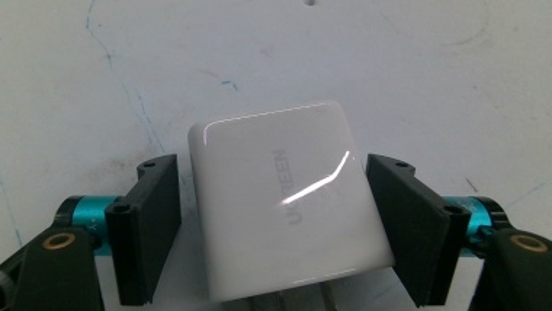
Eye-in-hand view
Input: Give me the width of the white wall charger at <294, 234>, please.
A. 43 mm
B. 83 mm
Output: A
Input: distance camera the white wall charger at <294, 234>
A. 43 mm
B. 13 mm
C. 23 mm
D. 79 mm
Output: D
